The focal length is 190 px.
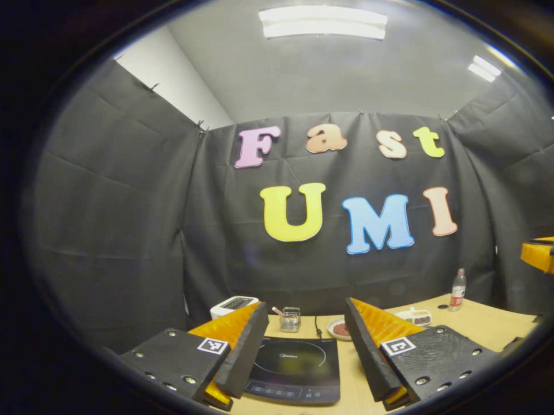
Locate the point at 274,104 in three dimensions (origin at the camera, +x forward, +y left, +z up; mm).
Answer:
(2279, 103, 1677)

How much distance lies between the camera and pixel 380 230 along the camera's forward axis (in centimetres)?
83.0

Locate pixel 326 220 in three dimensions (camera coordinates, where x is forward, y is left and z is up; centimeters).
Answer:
(91.6, -25.2, -7.6)

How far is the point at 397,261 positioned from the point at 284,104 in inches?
100.55

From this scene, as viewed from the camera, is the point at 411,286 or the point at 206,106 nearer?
the point at 411,286

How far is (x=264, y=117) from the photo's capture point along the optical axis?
2.54 m

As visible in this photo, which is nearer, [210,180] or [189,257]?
[189,257]

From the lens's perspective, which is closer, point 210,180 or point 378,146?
point 378,146

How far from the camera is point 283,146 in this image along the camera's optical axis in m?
1.11

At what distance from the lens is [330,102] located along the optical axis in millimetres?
2096

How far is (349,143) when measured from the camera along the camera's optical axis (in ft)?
3.32

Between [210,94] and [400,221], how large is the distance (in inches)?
106.39

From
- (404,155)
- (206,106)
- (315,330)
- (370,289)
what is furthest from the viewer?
(206,106)

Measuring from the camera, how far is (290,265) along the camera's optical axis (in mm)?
901

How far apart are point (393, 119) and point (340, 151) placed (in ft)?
1.83

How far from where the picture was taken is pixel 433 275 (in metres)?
0.66

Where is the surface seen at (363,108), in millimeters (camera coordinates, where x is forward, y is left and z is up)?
(2046, -1144, 1631)

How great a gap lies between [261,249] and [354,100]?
243.2cm

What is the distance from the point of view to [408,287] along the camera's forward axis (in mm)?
694

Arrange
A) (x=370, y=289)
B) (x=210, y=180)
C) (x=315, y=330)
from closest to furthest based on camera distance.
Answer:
(x=315, y=330) → (x=370, y=289) → (x=210, y=180)

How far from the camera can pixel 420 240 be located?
0.74 m

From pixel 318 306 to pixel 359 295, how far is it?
8.79 inches

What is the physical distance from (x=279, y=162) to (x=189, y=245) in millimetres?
791
